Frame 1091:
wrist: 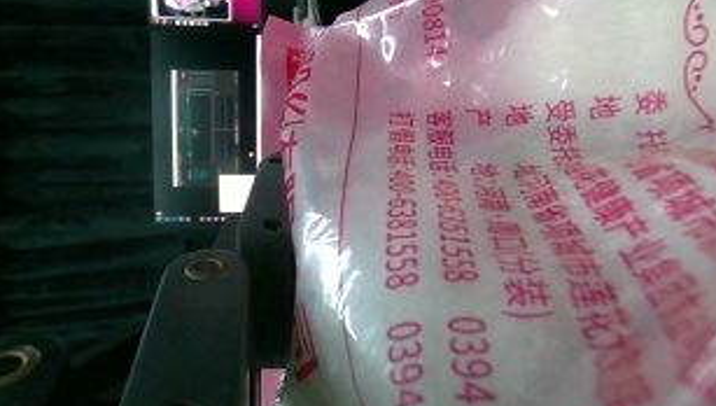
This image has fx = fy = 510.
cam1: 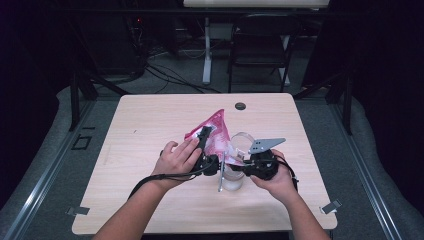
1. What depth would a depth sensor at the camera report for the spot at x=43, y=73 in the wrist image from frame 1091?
2.09 metres
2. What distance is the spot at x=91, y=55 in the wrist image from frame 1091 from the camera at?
2.10 metres
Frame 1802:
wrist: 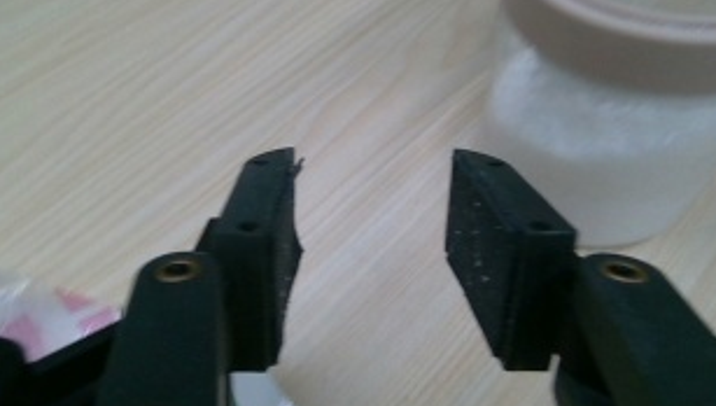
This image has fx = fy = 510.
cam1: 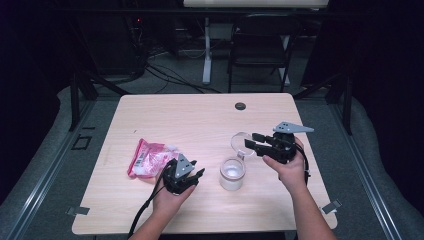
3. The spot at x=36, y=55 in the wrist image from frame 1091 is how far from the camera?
2.08 metres
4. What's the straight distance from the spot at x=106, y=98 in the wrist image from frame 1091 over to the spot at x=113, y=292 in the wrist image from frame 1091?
0.86 metres
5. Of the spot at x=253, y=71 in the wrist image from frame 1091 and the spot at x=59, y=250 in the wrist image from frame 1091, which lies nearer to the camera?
the spot at x=253, y=71 in the wrist image from frame 1091
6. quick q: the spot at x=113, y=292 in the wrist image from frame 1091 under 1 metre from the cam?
no
